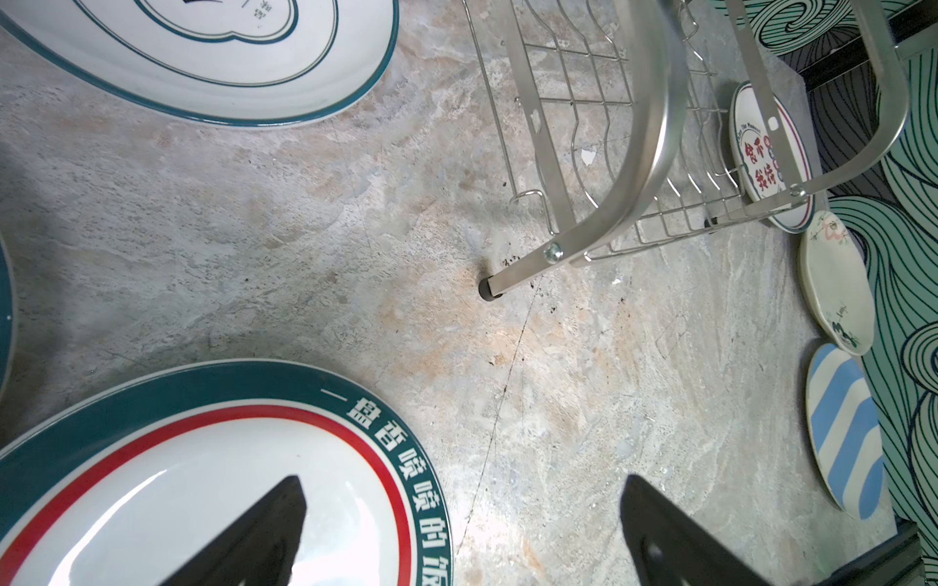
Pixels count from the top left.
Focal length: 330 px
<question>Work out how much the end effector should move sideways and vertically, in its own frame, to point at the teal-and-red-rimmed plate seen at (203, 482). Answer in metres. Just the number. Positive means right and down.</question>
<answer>(-0.120, 0.052)</answer>
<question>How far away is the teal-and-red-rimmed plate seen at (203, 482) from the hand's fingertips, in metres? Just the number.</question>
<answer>0.137</answer>
